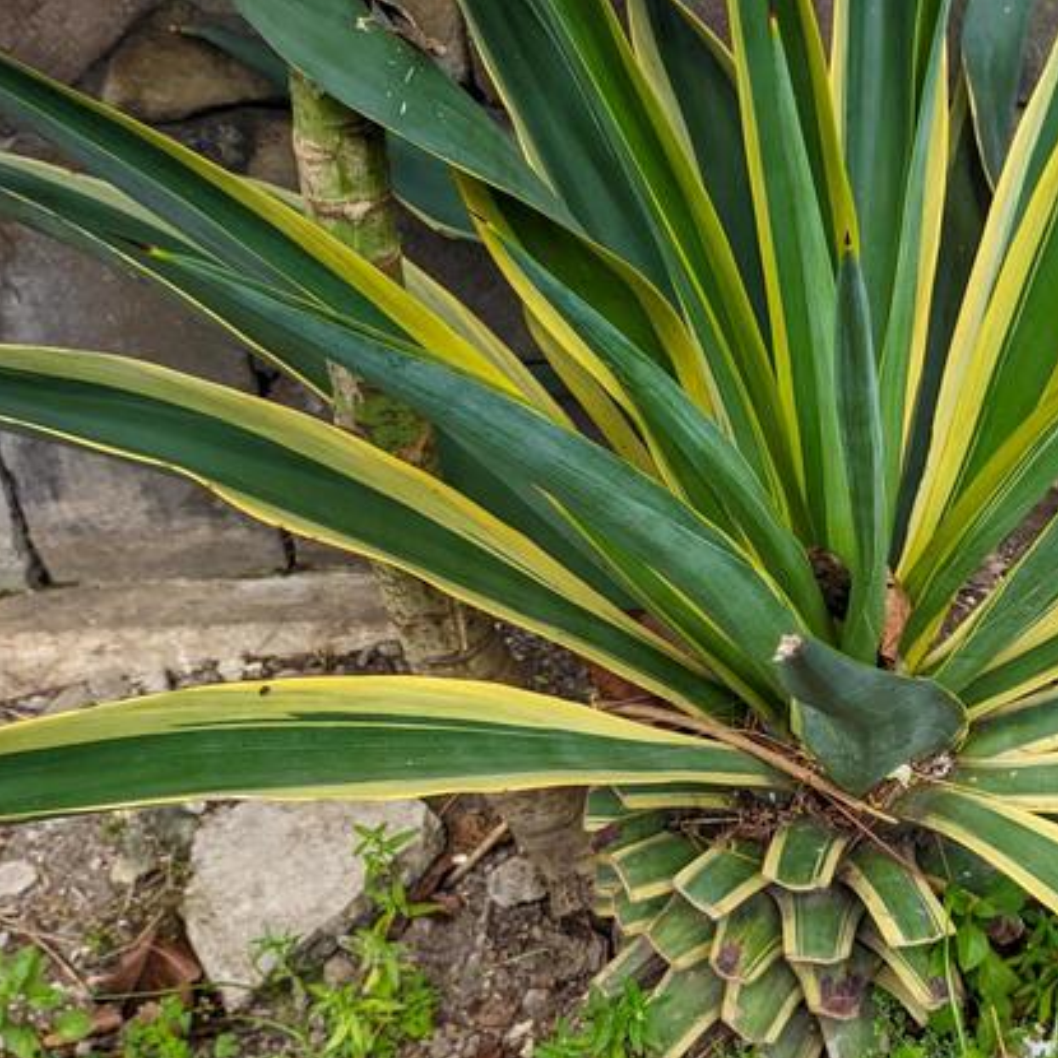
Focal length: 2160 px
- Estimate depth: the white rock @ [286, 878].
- About 1077 mm.
